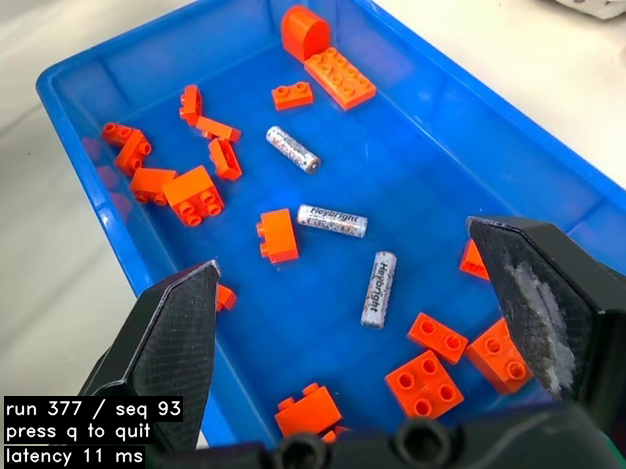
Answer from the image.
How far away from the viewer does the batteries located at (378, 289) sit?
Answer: The batteries located at (378, 289) sit 21.8 cm from the camera.
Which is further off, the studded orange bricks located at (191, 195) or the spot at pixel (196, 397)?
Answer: Between the studded orange bricks located at (191, 195) and the spot at pixel (196, 397), the object deeper in the scene is the studded orange bricks located at (191, 195).
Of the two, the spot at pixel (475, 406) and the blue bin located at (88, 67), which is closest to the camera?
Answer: Of the two, the spot at pixel (475, 406) and the blue bin located at (88, 67), the one nearest the camera is the spot at pixel (475, 406).
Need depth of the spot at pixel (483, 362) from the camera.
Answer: Relative to the camera, the spot at pixel (483, 362) sits at a depth of 18.9 cm.
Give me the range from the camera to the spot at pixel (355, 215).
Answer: From the lens, the spot at pixel (355, 215) is about 25.3 cm away.
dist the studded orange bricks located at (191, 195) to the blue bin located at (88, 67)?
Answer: Measured in 3D, the distance from the studded orange bricks located at (191, 195) to the blue bin located at (88, 67) is 12.5 cm.
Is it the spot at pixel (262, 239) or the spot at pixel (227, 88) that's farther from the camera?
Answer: Between the spot at pixel (262, 239) and the spot at pixel (227, 88), the greater distance from the camera belongs to the spot at pixel (227, 88).
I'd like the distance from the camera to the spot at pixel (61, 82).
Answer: Judging by eye, the spot at pixel (61, 82) is 25.3 cm from the camera.
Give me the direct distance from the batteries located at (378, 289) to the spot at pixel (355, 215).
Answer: The direct distance between the batteries located at (378, 289) and the spot at pixel (355, 215) works out to 5.7 cm.
